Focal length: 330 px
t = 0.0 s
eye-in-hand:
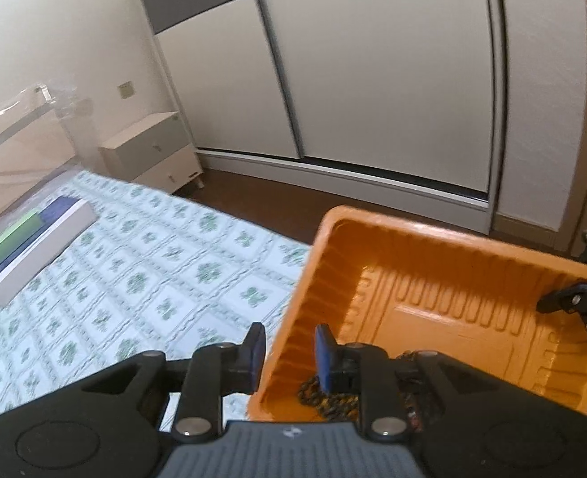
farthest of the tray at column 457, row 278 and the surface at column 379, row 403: tray at column 457, row 278
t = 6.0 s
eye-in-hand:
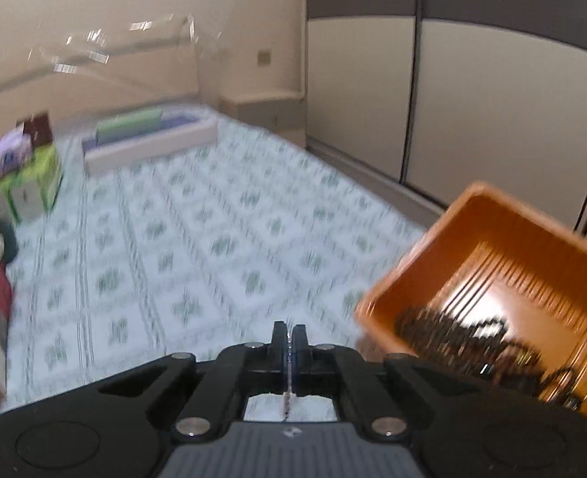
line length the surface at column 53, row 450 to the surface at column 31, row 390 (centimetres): 34.1
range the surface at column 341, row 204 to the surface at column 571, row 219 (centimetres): 93.0
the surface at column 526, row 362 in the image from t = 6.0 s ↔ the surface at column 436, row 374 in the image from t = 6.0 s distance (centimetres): 25.2
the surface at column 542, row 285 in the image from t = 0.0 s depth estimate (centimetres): 20.5
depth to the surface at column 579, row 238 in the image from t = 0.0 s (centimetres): 87.9
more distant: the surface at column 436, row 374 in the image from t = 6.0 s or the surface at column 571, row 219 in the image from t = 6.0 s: surface at column 571, row 219 in the image from t = 6.0 s
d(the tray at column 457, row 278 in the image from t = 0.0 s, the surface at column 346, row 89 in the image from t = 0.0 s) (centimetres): 110.5
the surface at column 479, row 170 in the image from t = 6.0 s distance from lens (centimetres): 118.1
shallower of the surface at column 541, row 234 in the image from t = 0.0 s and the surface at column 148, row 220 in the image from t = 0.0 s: surface at column 148, row 220 in the image from t = 0.0 s
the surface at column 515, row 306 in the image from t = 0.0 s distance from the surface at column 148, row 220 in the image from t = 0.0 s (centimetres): 66.9
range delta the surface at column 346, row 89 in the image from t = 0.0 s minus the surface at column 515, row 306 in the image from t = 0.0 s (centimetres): 94.6
